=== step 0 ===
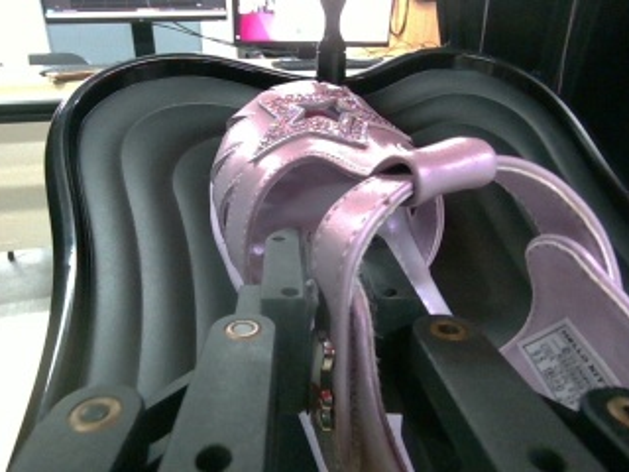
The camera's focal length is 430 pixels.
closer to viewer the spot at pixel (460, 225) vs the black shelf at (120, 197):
the black shelf at (120, 197)
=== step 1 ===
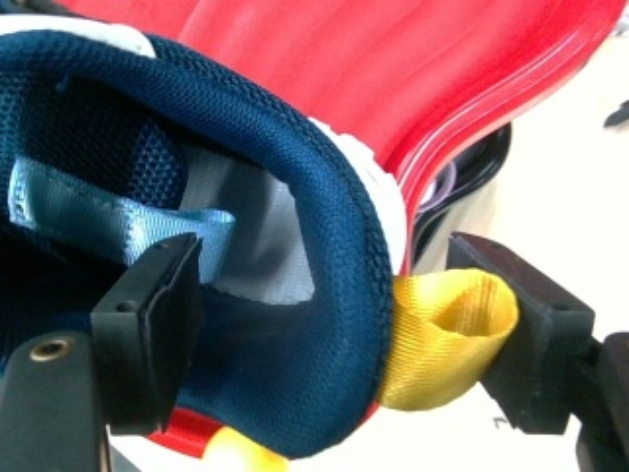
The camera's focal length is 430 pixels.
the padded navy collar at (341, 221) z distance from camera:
95 millimetres
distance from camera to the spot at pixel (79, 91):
106 millimetres
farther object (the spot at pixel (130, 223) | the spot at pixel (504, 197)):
the spot at pixel (504, 197)
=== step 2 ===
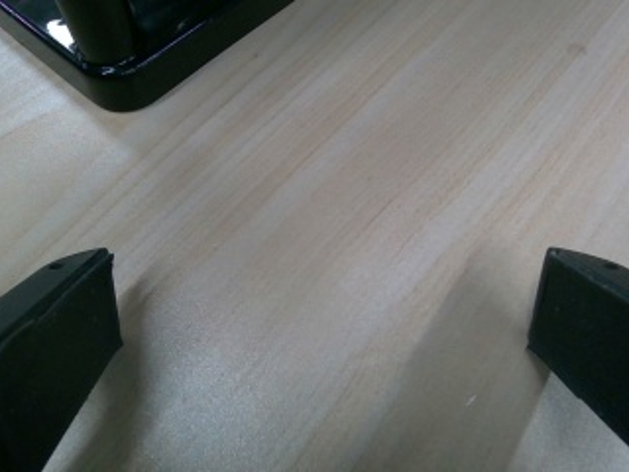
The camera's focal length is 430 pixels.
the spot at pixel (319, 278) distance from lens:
104 millimetres
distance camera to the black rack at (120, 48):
111 millimetres
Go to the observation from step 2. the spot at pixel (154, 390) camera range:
90 millimetres
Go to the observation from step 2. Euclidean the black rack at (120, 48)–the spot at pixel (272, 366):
92 millimetres
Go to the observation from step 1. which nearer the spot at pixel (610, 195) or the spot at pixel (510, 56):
the spot at pixel (510, 56)
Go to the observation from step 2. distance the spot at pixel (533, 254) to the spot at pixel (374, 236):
40 millimetres
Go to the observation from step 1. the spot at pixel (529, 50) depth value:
170 millimetres
